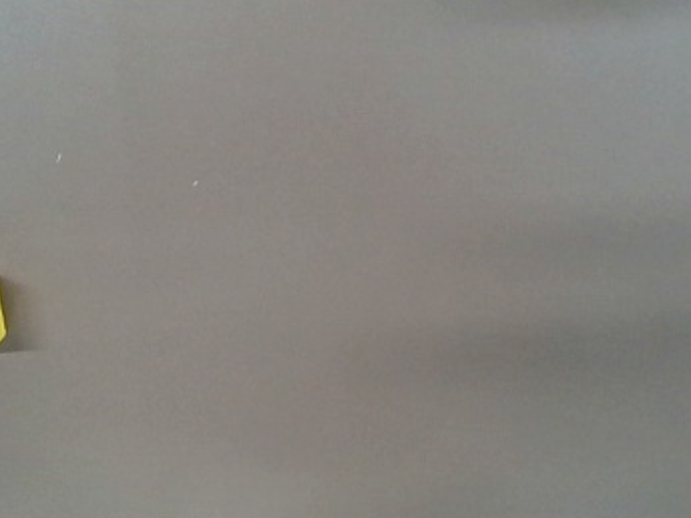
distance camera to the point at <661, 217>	59.0 cm
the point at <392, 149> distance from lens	55.8 cm
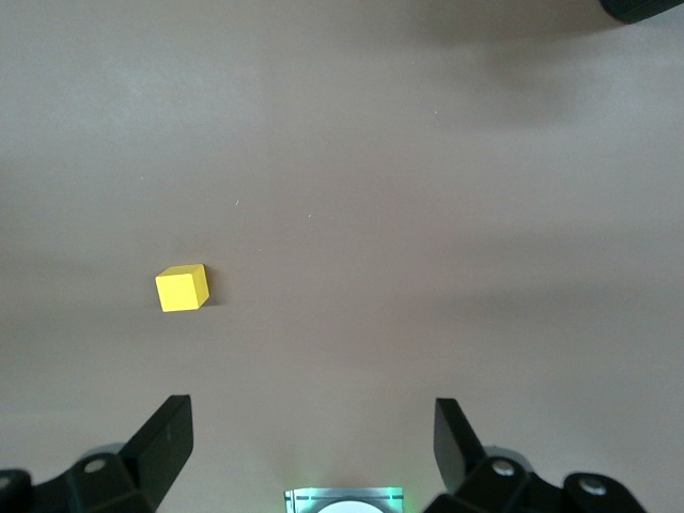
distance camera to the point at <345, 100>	52.2 cm
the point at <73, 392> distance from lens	64.0 cm
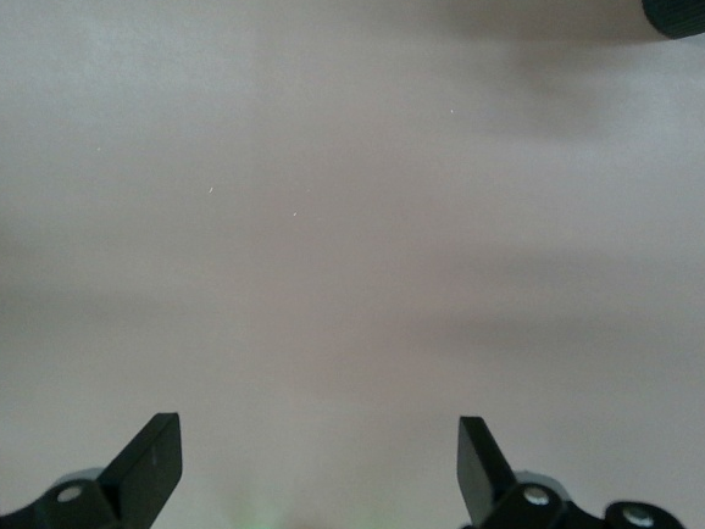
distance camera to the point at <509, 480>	11.6 cm
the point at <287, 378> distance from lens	60.4 cm
